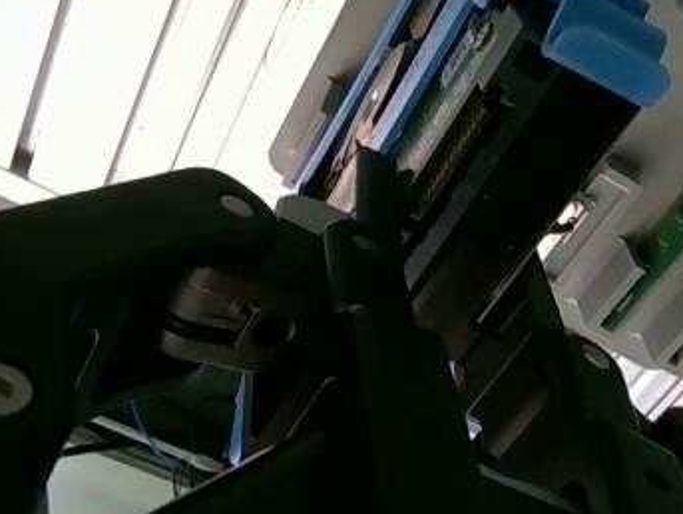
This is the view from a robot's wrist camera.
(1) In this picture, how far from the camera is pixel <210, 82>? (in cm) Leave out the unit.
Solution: 32.2
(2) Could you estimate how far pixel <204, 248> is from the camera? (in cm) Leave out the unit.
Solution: 10.3
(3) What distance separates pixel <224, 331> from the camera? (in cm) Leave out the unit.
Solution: 11.3
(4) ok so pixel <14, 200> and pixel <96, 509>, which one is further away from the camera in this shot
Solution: pixel <96, 509>
